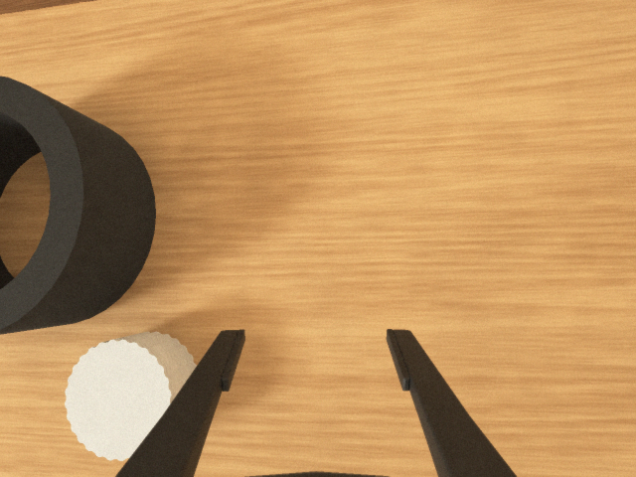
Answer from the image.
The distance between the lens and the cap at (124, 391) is 167mm.
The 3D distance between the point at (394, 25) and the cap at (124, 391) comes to 194mm.
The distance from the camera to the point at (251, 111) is 195mm.
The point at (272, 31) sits 197mm from the camera.
